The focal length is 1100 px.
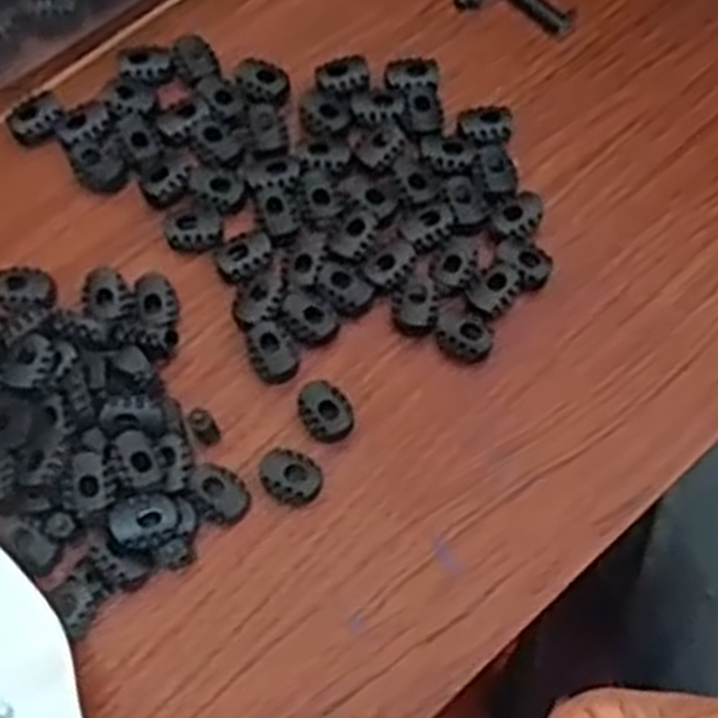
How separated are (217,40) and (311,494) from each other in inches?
7.80

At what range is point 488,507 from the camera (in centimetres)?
38.5

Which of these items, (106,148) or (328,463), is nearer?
(328,463)

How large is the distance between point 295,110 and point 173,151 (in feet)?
0.167

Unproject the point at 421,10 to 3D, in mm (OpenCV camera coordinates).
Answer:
(27, -145, 476)

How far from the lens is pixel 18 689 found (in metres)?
0.344

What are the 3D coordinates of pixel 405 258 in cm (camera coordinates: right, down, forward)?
(1.8, -3.7, 41.9)

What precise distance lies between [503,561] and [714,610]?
0.160 meters

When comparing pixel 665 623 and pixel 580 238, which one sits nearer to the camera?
pixel 580 238

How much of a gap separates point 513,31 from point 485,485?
7.87 inches

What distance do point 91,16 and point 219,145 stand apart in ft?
0.257

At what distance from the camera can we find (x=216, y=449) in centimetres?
39.7

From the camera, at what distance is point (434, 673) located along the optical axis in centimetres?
36.6

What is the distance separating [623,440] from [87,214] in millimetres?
222

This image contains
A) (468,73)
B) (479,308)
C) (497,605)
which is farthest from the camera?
(468,73)

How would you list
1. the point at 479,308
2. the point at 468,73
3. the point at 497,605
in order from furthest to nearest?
the point at 468,73
the point at 479,308
the point at 497,605

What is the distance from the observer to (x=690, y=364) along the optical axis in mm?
406

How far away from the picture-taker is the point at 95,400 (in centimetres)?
38.9

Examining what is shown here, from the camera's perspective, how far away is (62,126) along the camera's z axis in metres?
0.443

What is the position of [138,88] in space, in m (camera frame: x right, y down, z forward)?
(-0.087, -0.107, 0.452)

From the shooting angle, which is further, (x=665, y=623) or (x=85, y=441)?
(x=665, y=623)

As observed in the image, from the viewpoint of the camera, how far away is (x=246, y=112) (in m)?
0.447

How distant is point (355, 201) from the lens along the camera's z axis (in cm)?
42.7
